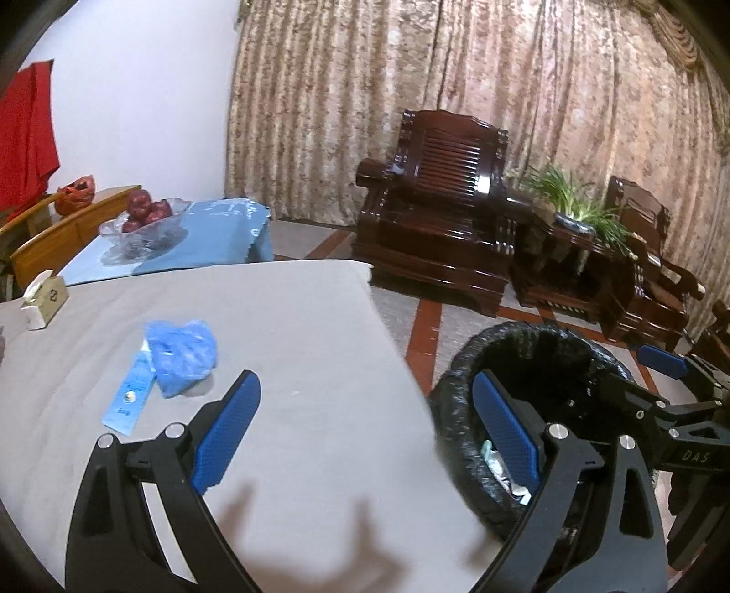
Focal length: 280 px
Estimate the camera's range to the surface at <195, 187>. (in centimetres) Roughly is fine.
185

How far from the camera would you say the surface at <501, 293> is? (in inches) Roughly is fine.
50

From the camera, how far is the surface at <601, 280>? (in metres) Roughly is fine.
1.32

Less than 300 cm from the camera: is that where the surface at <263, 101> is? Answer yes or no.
Yes

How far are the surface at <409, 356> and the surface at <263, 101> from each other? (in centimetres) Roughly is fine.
226

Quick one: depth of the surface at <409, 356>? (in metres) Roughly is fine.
1.05

